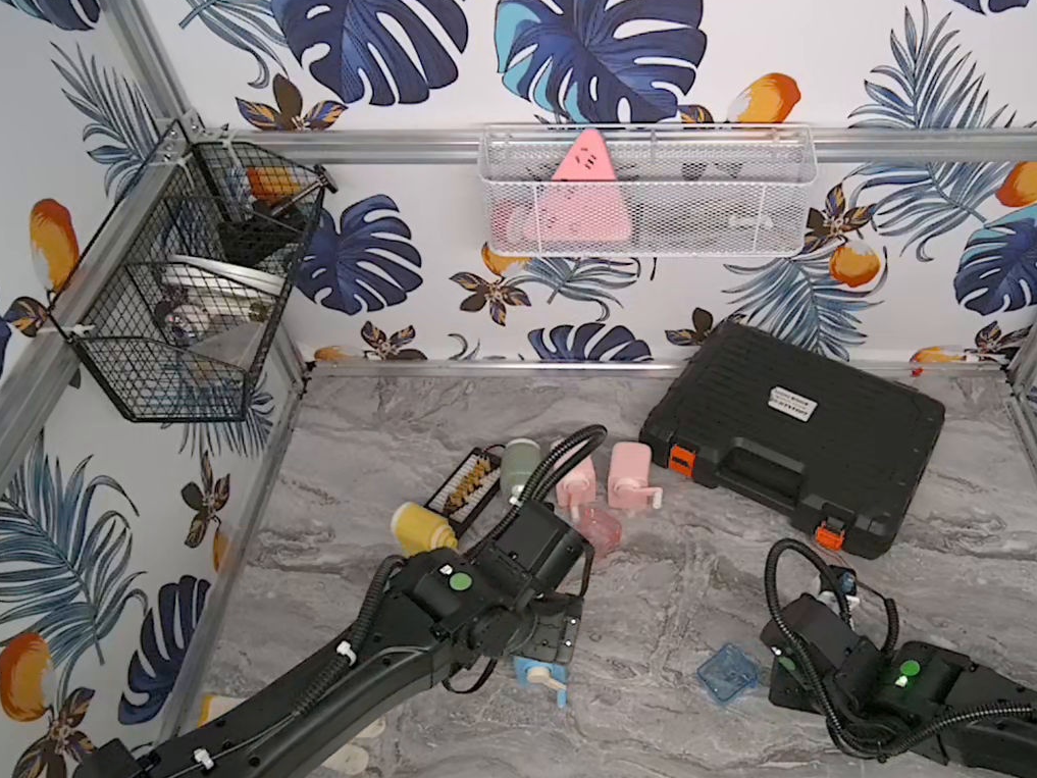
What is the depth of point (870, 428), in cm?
108.7
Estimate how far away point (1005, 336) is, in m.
1.25
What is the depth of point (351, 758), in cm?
85.1
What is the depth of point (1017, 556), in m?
1.02
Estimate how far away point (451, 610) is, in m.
0.54
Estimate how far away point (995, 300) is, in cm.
118.5
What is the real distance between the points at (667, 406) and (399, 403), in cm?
42.8
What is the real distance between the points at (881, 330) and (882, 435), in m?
0.23
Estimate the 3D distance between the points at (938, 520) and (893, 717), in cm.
54.1
